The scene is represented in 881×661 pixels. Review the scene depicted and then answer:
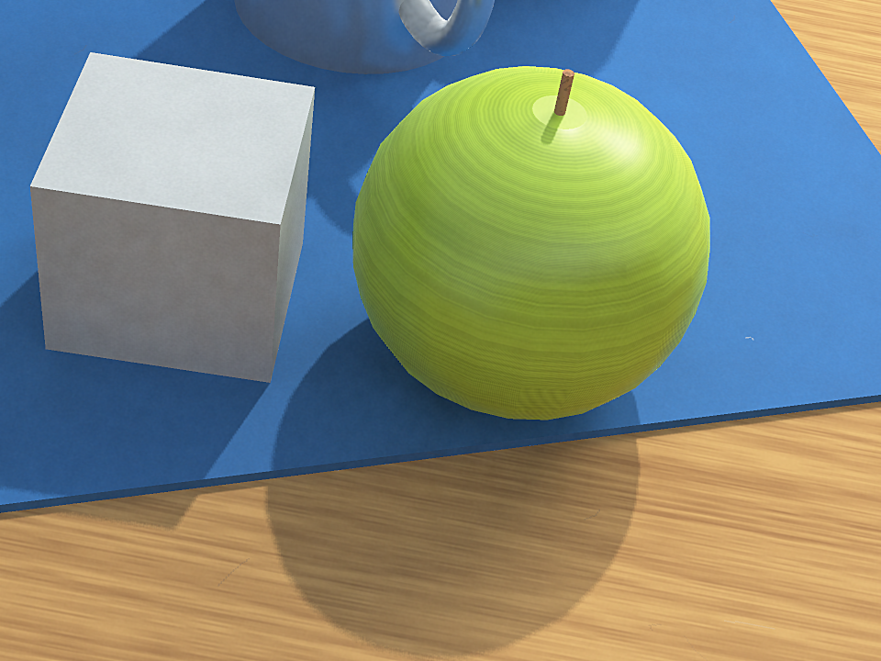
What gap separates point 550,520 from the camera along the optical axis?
33.5 cm

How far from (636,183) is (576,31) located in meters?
0.178

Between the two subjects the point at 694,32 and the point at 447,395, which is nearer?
the point at 447,395

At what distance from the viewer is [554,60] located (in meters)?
0.459

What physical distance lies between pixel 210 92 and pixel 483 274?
0.087m

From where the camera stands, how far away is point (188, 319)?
1.105ft

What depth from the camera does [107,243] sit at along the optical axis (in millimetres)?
322

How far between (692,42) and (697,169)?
6.6cm

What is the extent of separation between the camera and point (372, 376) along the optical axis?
13.99 inches

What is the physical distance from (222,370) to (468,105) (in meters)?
0.088

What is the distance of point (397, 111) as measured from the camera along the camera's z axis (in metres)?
0.430

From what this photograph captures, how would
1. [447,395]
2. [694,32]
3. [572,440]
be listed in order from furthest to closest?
1. [694,32]
2. [572,440]
3. [447,395]

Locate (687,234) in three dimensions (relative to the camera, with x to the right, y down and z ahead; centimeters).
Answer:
(5.3, -2.1, 31.4)

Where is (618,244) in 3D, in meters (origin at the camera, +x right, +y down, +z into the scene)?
(0.037, -0.018, 0.302)

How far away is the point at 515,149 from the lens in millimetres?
305

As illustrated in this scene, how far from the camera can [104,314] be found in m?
0.338

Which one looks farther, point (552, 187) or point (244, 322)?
point (244, 322)

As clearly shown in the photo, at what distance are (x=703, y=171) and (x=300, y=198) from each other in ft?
0.437

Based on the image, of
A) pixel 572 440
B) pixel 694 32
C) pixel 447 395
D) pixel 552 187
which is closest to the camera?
pixel 552 187

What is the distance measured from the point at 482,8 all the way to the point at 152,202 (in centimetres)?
12.2

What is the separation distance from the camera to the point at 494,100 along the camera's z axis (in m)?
0.315

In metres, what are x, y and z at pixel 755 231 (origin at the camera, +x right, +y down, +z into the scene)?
(0.089, -0.028, 0.412)
